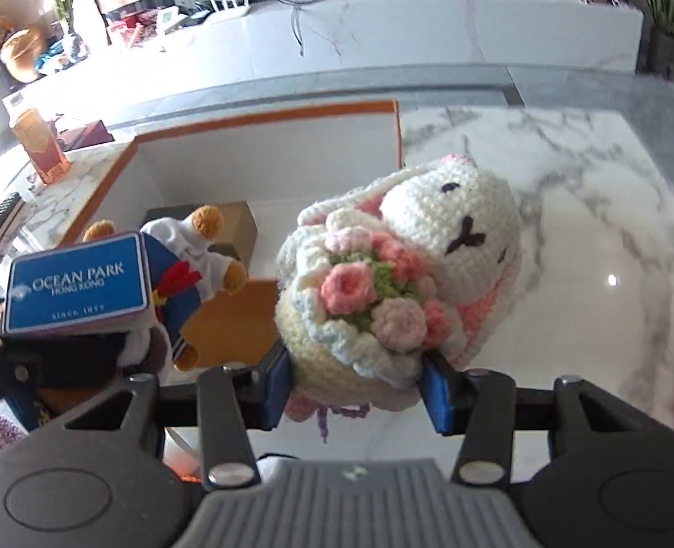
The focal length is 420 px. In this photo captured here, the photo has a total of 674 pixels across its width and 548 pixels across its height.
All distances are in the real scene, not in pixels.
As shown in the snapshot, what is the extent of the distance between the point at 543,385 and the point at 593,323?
3.02 inches

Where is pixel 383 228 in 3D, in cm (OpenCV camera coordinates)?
(1.5, -1.5, 13.5)

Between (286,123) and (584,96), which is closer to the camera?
(286,123)

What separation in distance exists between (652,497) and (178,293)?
17.7cm

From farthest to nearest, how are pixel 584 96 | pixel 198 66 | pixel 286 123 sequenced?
pixel 198 66, pixel 584 96, pixel 286 123

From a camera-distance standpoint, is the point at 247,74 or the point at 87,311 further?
the point at 247,74

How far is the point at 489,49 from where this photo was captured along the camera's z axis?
1465mm

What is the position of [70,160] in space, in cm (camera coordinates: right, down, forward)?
(-52.0, -21.0, 68.7)

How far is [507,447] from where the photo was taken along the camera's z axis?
0.064 metres

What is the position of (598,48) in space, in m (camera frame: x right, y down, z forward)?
(1.074, -0.924, 1.333)

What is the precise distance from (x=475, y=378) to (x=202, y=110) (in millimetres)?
1795

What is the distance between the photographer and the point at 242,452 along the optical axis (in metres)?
0.064

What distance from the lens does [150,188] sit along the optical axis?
45.6cm

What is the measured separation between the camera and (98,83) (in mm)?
1786

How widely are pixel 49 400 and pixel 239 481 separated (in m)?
0.114

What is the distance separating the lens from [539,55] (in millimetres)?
1432

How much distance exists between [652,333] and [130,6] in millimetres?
2415

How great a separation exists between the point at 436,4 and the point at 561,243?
4.666ft

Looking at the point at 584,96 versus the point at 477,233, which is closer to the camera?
the point at 477,233

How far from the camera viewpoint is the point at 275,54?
1619 mm

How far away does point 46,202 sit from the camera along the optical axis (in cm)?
60.1

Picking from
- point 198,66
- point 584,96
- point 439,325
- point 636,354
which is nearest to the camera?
point 439,325

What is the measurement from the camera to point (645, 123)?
1133 mm
